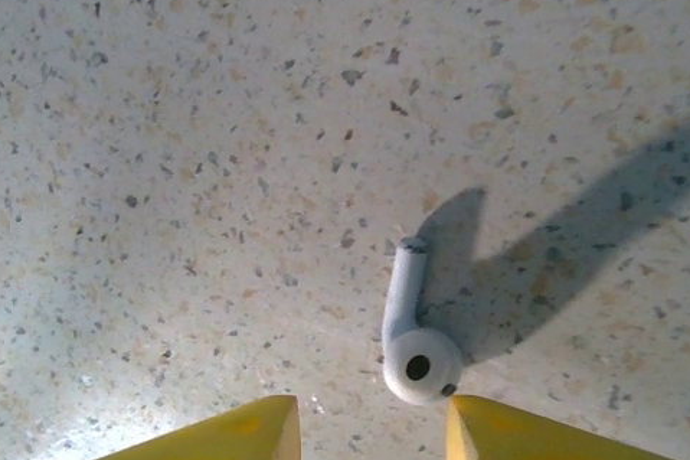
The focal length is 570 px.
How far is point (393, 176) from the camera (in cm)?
11.5
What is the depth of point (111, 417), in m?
0.168
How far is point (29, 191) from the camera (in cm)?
16.3
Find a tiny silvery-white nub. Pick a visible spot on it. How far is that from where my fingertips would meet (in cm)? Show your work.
Where the fingertips would meet: pixel (372, 424), depth: about 9.3 cm
Tiny silvery-white nub: pixel (424, 364), depth: about 11.6 cm
Forward = object depth - fingertip depth = 11.6 - 9.3 = 2.3 cm
Right of the fingertips: about 1.1 cm
Down from the fingertips: about -0.4 cm
Straight-line distance = sqrt(forward^2 + right^2 + down^2) = sqrt(2.3^2 + 1.1^2 + (-0.4)^2) = 2.6 cm
